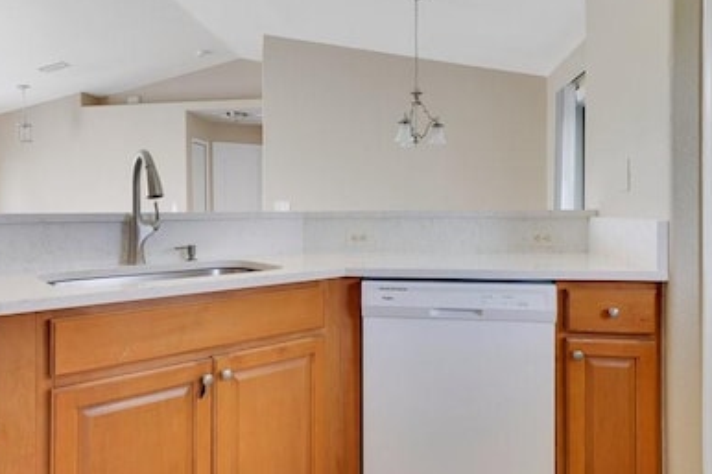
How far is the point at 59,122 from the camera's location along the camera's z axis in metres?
7.04

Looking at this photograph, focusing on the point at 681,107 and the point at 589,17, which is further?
the point at 589,17

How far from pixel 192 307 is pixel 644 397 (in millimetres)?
1351

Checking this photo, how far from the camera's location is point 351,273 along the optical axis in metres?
1.85

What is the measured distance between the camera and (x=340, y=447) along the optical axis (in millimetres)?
1878

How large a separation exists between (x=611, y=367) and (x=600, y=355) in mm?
50

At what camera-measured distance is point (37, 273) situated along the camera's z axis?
167 cm

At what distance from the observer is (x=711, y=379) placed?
5.56ft

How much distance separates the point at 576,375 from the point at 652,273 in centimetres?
37

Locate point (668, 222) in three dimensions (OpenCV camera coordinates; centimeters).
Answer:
(90, -5, 171)

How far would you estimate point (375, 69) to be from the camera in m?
5.14

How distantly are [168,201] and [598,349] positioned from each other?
19.6ft

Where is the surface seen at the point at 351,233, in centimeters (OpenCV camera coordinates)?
(-2, -2, 247)

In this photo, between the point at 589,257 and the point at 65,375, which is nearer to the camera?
the point at 65,375

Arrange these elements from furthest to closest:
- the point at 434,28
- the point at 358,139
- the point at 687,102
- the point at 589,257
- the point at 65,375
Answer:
the point at 358,139 > the point at 434,28 > the point at 589,257 > the point at 687,102 > the point at 65,375

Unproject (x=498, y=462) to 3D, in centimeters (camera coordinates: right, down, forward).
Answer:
(44, 69, 181)

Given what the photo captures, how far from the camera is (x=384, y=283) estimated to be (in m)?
1.85

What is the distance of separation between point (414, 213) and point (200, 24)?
4.02 m

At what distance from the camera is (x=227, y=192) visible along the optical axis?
22.6 feet

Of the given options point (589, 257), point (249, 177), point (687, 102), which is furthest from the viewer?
point (249, 177)

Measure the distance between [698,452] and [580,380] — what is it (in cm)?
36

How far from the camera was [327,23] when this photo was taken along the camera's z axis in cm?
451

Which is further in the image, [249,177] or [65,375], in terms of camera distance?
[249,177]
